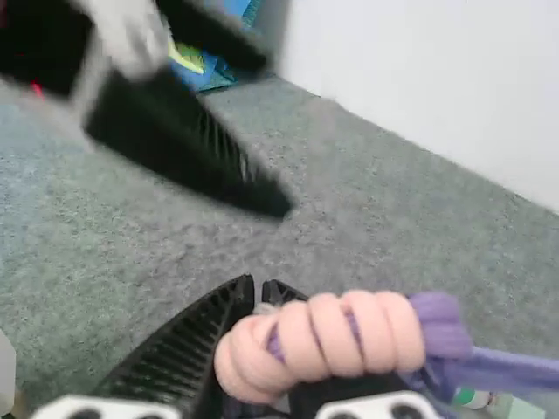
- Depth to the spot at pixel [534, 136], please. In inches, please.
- 17.8 in
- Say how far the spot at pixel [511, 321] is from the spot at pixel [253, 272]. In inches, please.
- 9.1 in
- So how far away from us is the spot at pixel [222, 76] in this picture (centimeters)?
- 58.0 cm
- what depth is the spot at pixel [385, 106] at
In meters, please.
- 0.556 m
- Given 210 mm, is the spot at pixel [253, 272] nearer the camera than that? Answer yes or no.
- no
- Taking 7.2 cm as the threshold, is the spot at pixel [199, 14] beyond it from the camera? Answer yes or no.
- yes
